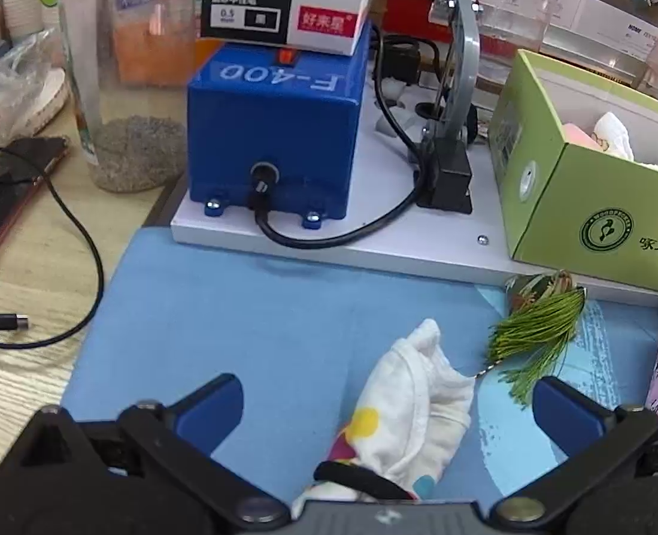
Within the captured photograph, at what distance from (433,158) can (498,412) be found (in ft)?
0.55

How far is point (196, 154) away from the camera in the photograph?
0.25 m

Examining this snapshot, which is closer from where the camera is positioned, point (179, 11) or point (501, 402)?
point (501, 402)

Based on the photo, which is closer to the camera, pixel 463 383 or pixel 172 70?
pixel 463 383

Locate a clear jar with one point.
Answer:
(130, 53)

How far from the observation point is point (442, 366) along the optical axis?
195 millimetres

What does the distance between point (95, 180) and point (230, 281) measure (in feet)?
0.51

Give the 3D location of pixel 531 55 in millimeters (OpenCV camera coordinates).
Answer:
(158, -174, 305)

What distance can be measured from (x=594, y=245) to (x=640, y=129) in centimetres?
17.9

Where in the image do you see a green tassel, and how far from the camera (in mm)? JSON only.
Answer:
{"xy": [540, 334], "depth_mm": 219}

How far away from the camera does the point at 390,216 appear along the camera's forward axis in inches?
10.73

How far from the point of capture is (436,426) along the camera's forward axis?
18.4cm

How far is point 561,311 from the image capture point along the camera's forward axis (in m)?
0.22

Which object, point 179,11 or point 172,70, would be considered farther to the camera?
point 172,70

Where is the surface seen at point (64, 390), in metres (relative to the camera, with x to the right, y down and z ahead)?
(-0.139, 0.062, 0.196)

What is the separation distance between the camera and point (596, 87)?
0.31 meters

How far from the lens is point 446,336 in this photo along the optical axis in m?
0.24

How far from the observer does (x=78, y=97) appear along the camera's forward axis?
25.4 cm

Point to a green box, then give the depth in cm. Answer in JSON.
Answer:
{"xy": [648, 208], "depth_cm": 21.5}

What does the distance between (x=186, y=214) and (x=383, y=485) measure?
195mm
